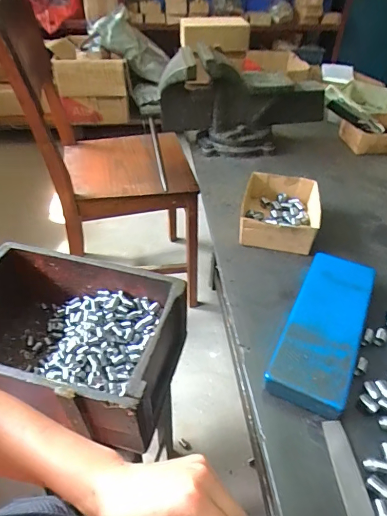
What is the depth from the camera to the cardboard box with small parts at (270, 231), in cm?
67.3
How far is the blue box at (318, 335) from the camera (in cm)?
50.1
